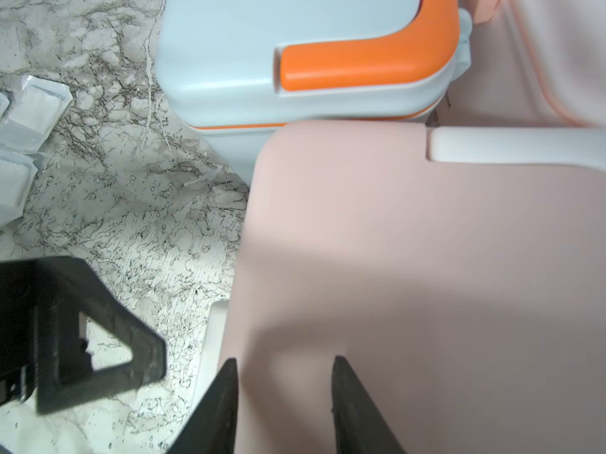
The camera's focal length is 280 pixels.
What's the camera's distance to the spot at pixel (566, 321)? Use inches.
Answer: 3.6 in
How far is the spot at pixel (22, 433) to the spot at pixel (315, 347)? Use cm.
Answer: 36.0 cm
